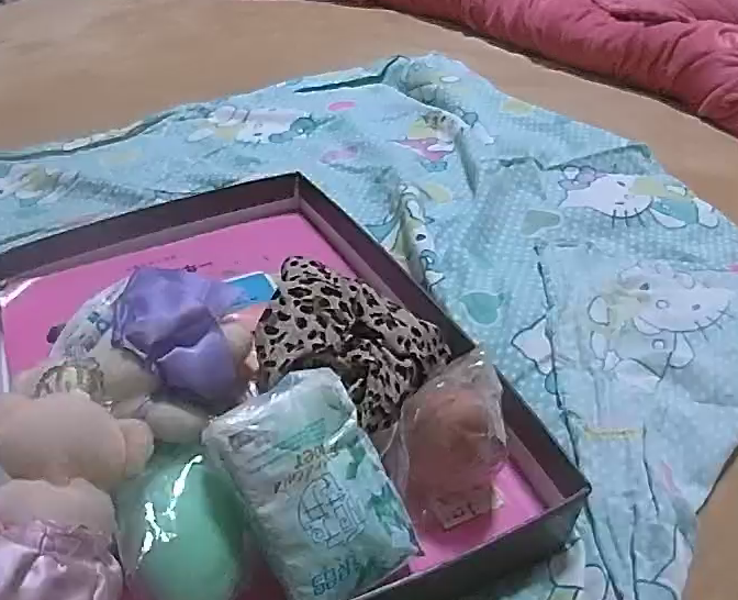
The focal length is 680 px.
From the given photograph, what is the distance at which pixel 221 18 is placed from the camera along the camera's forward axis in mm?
1012

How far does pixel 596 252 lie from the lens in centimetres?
42.4

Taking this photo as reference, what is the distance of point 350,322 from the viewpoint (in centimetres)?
28.2

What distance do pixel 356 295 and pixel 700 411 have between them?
18.4cm

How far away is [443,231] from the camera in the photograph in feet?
1.471

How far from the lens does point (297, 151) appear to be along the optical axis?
22.48 inches

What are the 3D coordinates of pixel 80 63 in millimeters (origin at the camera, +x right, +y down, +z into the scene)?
(-388, -355, 870)

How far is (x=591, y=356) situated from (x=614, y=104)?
0.431 m

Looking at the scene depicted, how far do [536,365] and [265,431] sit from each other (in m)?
0.178

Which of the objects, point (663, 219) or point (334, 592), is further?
point (663, 219)

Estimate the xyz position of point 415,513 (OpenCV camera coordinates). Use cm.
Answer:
(2.0, 8.5, 26.4)

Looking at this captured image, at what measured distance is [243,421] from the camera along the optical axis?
21.5cm

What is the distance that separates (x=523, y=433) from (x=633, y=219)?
0.243 metres

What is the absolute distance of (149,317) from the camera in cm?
25.4

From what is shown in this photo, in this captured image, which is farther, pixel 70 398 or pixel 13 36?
pixel 13 36

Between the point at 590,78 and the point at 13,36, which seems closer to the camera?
the point at 590,78

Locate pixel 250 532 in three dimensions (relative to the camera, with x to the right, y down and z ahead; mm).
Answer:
(-40, 81, 225)

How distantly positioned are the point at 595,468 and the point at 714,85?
1.757 ft

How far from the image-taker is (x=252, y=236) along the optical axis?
442mm

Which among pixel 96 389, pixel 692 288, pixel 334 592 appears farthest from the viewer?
pixel 692 288

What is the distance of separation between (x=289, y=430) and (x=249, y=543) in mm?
46

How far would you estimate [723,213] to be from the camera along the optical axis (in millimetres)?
481

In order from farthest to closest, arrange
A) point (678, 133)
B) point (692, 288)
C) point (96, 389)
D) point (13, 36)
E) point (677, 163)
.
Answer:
point (13, 36)
point (678, 133)
point (677, 163)
point (692, 288)
point (96, 389)
